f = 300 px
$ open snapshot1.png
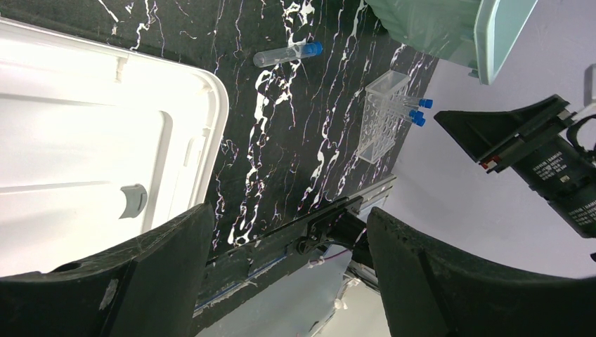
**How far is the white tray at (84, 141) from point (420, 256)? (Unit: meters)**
0.194 meters

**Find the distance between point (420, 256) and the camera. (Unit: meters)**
0.086 meters

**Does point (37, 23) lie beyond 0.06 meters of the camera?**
Yes

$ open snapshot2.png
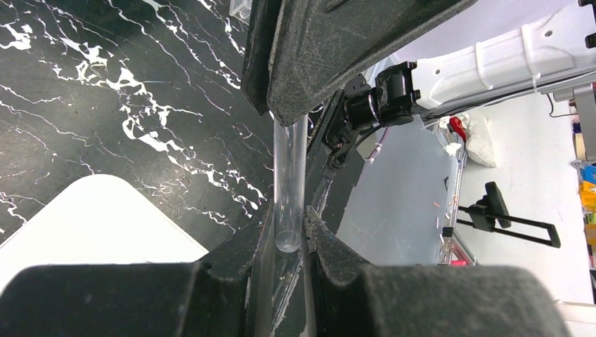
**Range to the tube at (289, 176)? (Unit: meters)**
0.118 meters

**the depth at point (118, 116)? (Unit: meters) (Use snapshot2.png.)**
0.301 meters

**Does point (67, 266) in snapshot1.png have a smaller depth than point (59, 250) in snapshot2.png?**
Yes

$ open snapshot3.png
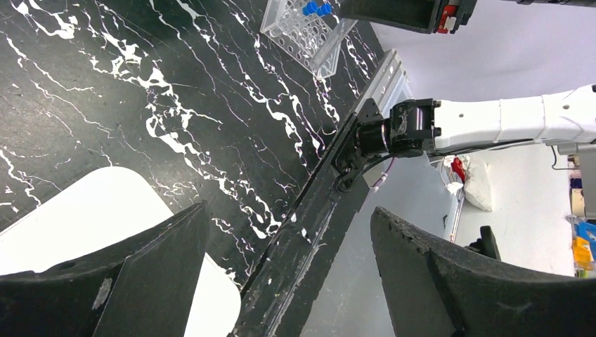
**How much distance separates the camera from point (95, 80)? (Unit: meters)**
0.281 meters

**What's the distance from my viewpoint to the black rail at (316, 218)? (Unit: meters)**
0.481 meters

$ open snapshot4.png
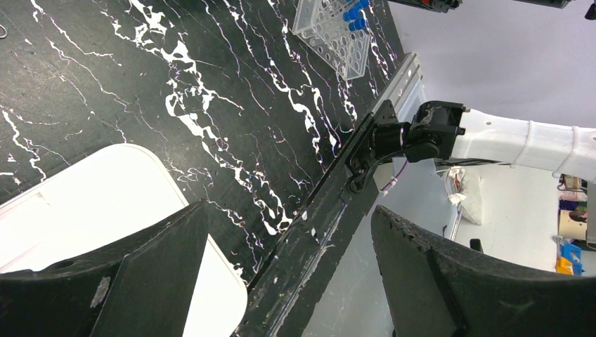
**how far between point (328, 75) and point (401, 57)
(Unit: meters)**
0.293 meters

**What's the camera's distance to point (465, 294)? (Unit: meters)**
0.069 meters

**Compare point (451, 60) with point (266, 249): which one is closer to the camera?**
Point (266, 249)

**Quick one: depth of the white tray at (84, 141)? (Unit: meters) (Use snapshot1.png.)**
0.183 meters

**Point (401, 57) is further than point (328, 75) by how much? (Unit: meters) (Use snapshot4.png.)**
0.200 meters

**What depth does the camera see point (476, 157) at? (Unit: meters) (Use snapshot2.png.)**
2.585 meters

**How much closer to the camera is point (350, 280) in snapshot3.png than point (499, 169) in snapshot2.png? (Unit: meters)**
2.076 meters

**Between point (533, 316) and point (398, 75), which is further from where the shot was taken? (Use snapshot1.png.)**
Point (398, 75)

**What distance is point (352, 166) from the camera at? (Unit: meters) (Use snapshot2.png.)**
0.561 meters

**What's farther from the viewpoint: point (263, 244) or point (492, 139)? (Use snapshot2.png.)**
Point (492, 139)

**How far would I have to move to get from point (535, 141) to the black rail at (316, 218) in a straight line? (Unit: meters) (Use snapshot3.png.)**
0.334 meters

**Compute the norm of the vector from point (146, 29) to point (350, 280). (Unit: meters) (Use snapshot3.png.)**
0.478 meters

